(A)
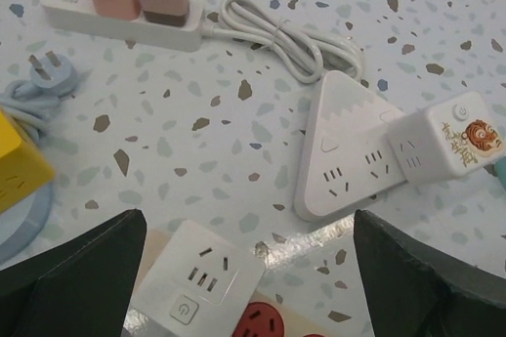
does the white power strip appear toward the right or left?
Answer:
Left.
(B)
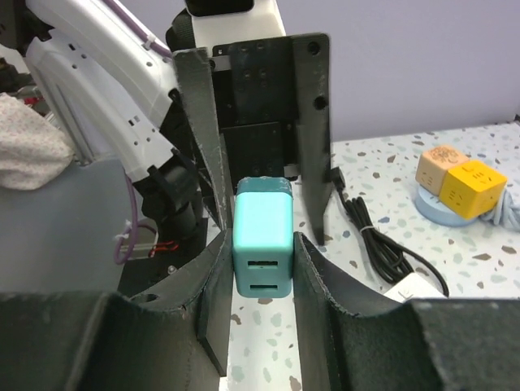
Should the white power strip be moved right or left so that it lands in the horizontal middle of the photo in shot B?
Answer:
Left.
